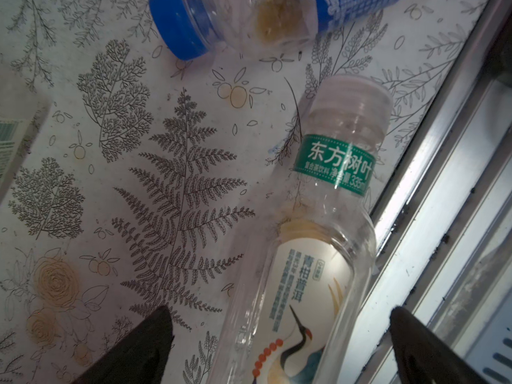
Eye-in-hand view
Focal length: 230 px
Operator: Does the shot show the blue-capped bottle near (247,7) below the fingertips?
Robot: No.
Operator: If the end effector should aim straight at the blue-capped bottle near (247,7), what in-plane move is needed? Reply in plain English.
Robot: 1.7 centimetres to the left and 10.8 centimetres up, then it's aligned.
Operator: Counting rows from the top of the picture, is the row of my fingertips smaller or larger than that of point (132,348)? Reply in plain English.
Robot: The row number is smaller for the fingertips.
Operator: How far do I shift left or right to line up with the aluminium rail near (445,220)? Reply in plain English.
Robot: 10.2 centimetres to the right, more or less.
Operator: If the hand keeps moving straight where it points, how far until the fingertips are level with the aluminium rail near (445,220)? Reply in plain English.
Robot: Something like 5.9 centimetres.
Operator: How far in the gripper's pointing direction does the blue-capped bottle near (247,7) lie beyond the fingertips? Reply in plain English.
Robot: 6.8 centimetres.
